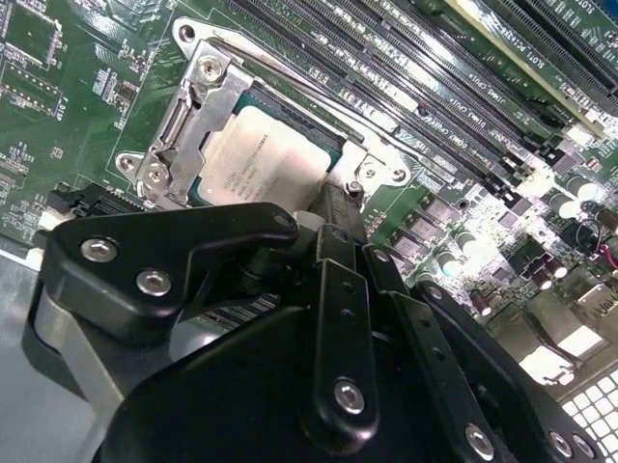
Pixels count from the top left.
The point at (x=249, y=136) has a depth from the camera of 5.6in.
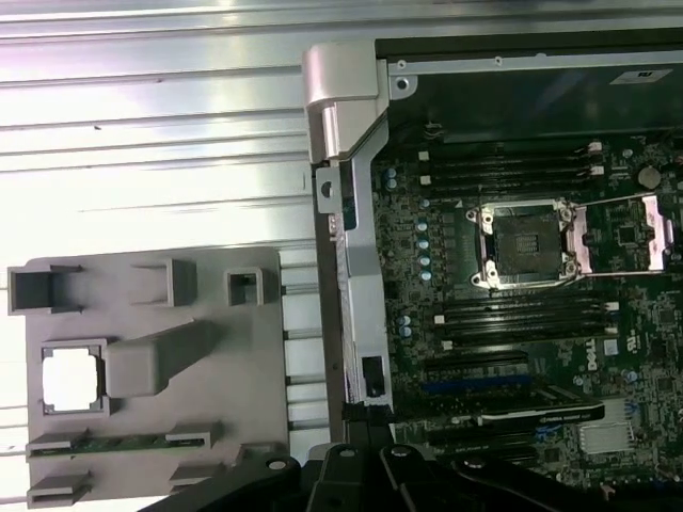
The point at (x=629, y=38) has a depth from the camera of 8.6in.
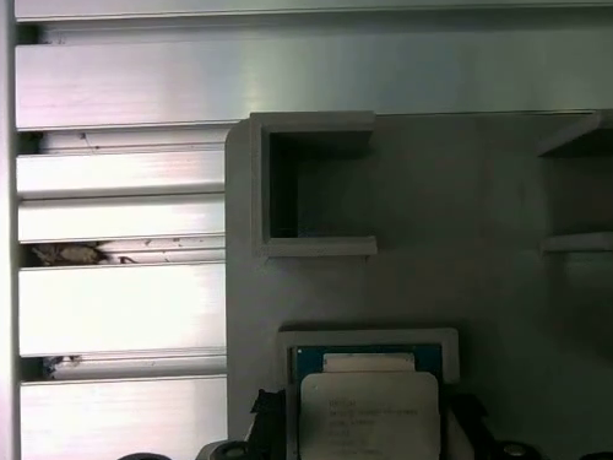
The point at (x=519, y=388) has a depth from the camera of 6.3in.
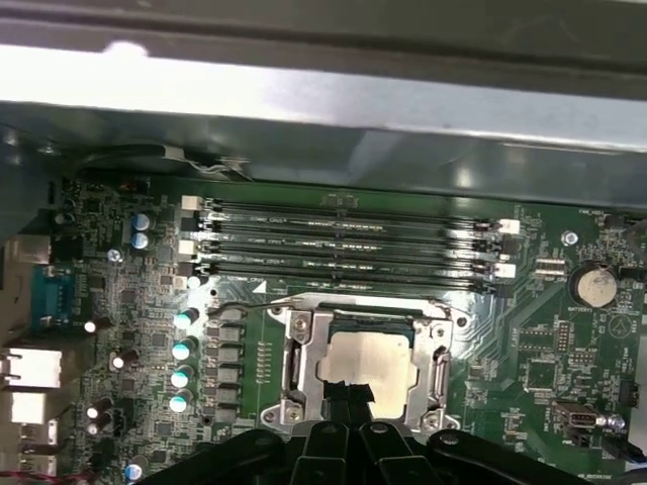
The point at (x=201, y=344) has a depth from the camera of 8.1in.
